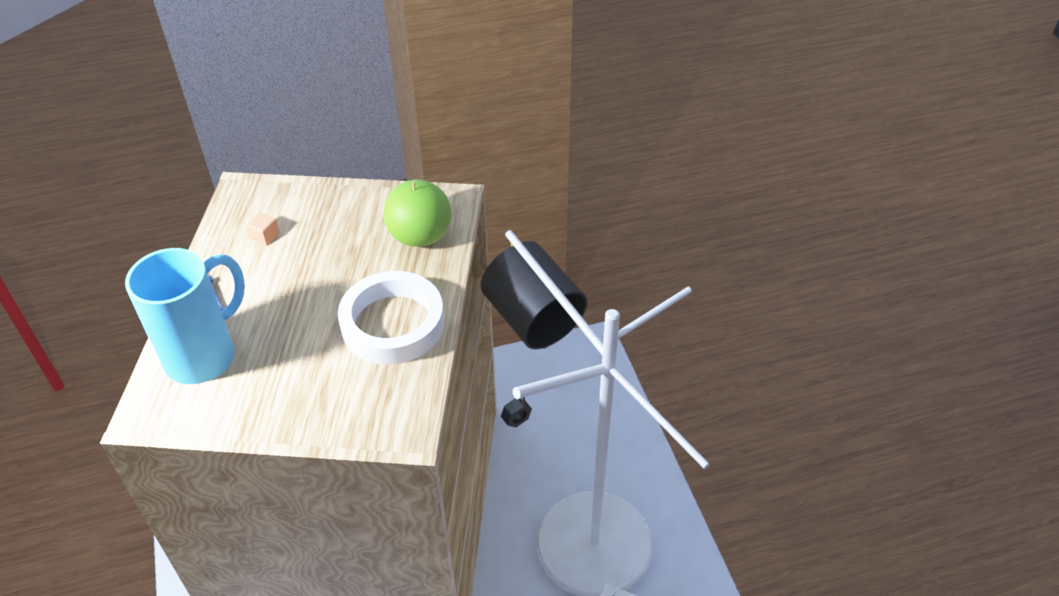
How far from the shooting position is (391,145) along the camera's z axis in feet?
9.599

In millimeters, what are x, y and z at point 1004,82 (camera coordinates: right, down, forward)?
(1616, -735, 3346)

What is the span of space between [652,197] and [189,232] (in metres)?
1.377

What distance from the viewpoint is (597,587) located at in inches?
48.43

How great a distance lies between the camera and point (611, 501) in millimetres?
1313

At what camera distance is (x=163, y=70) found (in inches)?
135.46

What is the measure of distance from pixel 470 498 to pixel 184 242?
1976 mm

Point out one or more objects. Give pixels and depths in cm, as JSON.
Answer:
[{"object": "cube", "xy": [262, 228], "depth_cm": 103.5}, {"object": "nut", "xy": [516, 412], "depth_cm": 95.5}]

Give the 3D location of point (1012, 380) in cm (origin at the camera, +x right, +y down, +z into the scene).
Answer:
(122.3, 21.0, 248.8)

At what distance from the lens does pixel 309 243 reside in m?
1.052

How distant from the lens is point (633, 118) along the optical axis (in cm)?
323.1

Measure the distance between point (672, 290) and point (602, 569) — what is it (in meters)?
1.540

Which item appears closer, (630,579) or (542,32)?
(630,579)

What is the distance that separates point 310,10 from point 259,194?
158.8cm

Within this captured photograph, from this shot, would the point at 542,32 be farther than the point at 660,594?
Yes

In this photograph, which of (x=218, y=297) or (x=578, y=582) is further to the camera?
(x=578, y=582)

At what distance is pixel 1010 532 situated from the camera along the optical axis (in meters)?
2.202

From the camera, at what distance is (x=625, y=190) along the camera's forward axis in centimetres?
299.2
